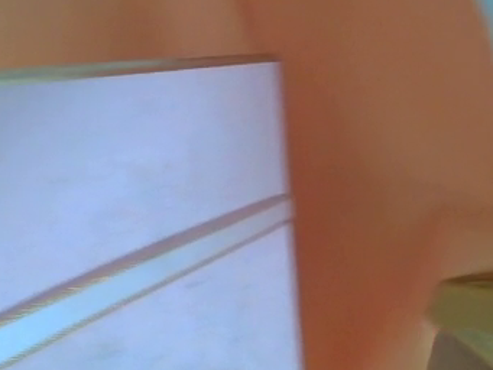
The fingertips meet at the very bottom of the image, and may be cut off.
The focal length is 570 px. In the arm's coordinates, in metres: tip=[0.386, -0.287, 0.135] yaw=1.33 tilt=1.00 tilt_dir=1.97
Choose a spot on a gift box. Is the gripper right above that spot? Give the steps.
Gift box: at (77, 226)
Going straight down, the gripper lands at: (16, 316)
Gap right in the picture ~ 0.016 m
Gap up in the picture ~ 0.019 m
Picture right, in the arm's axes = (cos(yaw), sin(yaw)) = (cos(1.33), sin(1.33)) = (0.238, 0.971)
Picture up, in the arm's axes = (-sin(yaw), cos(yaw)) = (-0.971, 0.238)
Move = gap right * picture right + gap up * picture up = 0.016 * (0.238, 0.971) + 0.019 * (-0.971, 0.238) = (-0.015, 0.020) m
New position = tip + move = (0.386, -0.287) + (-0.015, 0.020) = (0.371, -0.267) m
Distance to move = sqrt((-0.015)**2 + 0.020**2) = 0.025 m
Lined up (within 0.02 m)? 0.025 >= 0.02, so no
